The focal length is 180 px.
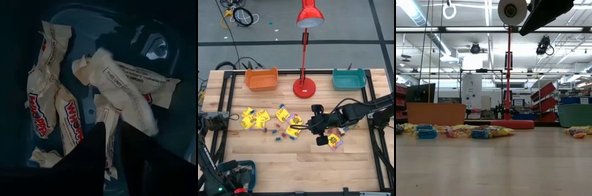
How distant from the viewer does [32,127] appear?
169 millimetres

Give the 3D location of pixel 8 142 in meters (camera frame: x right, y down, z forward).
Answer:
(-0.078, 0.039, 0.151)

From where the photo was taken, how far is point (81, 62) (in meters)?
0.14

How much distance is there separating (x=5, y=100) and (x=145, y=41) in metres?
0.12

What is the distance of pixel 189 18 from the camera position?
111mm

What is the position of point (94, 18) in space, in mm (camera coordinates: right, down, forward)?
(-3, -62, 139)

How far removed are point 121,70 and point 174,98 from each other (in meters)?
0.05

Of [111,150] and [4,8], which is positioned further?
[111,150]

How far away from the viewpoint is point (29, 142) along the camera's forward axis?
172 millimetres

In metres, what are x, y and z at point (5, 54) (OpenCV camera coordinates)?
(-0.063, -0.029, 0.118)

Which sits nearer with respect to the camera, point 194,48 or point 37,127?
point 194,48

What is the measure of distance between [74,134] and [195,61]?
109mm

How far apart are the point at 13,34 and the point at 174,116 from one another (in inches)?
5.07

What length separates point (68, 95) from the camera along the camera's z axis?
0.14 meters

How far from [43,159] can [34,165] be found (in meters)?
0.02

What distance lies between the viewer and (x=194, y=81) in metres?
0.12

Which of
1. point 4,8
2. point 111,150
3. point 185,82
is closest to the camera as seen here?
point 4,8

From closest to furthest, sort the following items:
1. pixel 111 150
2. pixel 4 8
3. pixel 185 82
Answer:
pixel 4 8 < pixel 185 82 < pixel 111 150

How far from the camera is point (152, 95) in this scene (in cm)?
13.8

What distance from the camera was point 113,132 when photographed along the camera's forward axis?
15.1 centimetres

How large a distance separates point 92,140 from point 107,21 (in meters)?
0.10

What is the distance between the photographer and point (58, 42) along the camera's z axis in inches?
5.31

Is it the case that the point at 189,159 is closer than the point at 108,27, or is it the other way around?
the point at 189,159
